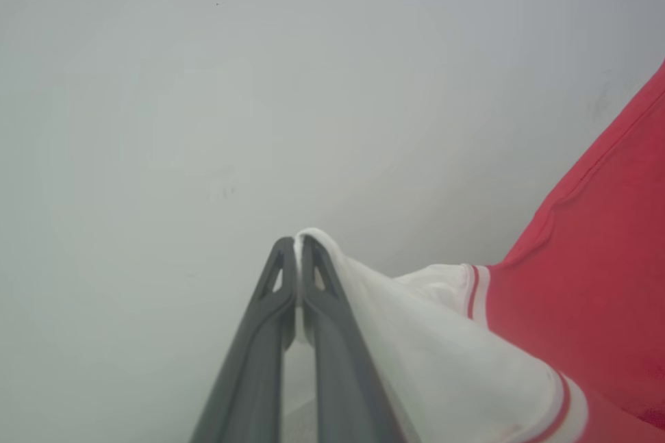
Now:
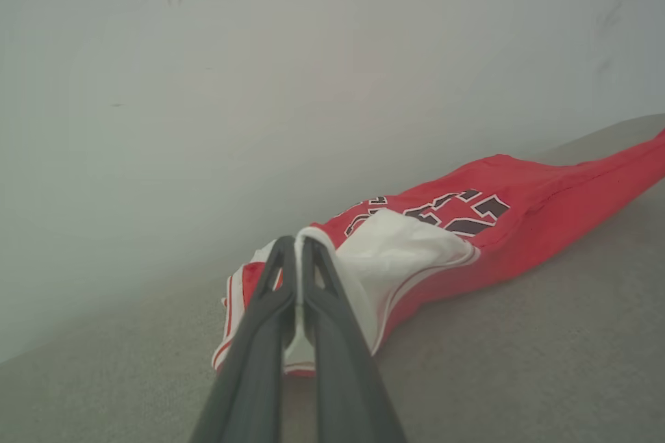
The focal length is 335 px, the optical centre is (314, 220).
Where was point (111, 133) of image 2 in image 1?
[175, 289]
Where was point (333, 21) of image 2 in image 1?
[341, 173]
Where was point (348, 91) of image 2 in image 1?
[363, 221]
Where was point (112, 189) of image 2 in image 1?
[176, 333]
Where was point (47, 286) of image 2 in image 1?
[123, 424]
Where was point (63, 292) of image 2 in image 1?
[136, 428]
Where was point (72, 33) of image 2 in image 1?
[143, 222]
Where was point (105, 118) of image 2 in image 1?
[170, 278]
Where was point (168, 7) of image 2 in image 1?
[214, 190]
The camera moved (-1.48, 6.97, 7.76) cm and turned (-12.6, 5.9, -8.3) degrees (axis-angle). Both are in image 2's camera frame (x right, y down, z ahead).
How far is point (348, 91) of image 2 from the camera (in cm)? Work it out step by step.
Match in image 1: (363, 221)
Lens distortion: small
Without the rotation = (363, 221) rotated by (12.6, -5.9, 8.3) degrees = (334, 151)
Shift in y = 151 - 91 = 60 px
Pixels from centre = 151 - 220 = -69 px
Depth = (focal length × move down - pixels from centre × move ahead) / shift = (335 × 6.97 - (-69) × 7.76) / 60 = (2334.95 - (-535.44)) / 60 = 2870.39 / 60 = 47.8 cm
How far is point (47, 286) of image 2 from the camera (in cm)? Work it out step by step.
Match in image 1: (123, 424)
Lens distortion: too large to triangulate
Depth by eye ≈ 50.6 cm
